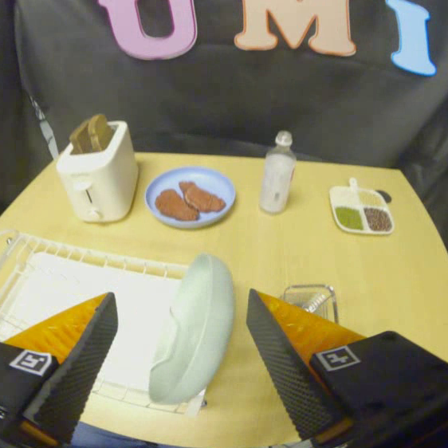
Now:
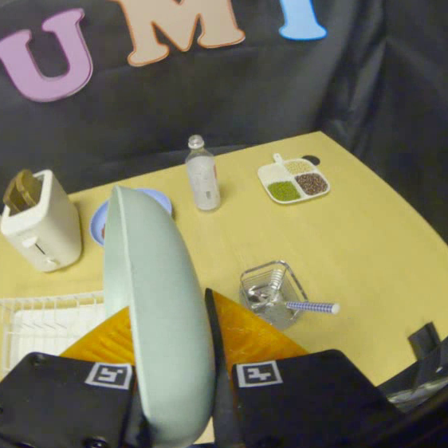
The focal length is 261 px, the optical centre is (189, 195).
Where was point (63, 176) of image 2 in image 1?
[135, 133]
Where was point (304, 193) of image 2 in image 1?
[368, 227]
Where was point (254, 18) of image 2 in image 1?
[369, 36]
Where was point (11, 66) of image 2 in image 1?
[115, 17]
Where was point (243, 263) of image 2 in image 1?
[286, 276]
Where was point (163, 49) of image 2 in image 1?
[271, 39]
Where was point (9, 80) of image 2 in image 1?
[109, 29]
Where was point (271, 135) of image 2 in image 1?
[352, 158]
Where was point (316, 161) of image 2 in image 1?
[387, 199]
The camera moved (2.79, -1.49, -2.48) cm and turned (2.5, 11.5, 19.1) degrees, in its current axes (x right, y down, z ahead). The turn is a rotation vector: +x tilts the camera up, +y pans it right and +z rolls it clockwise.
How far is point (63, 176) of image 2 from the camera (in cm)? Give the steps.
Same point in image 1: (135, 133)
Lens distortion: too large to triangulate
Depth by eye: about 88.6 cm
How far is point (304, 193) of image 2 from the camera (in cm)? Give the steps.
Same point in image 1: (368, 227)
Lens distortion: too large to triangulate
Depth by eye: about 56.1 cm
